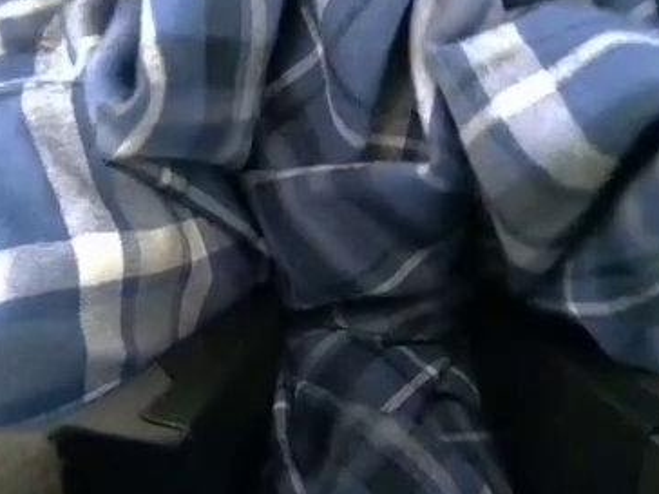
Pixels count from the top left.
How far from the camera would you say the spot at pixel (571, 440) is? Approx. 2.8 inches.
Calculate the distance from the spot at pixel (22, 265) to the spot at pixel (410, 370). Approx. 2.3 inches.
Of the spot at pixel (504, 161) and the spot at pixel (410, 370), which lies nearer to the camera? The spot at pixel (504, 161).
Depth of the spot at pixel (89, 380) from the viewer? Approx. 2.9 inches.
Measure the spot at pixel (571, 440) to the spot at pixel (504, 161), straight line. Approx. 1.4 inches.
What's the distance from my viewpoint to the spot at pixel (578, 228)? Approx. 3.0 inches.
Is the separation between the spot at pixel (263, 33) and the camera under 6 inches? Yes.
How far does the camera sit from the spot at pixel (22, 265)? Approx. 2.8 inches.
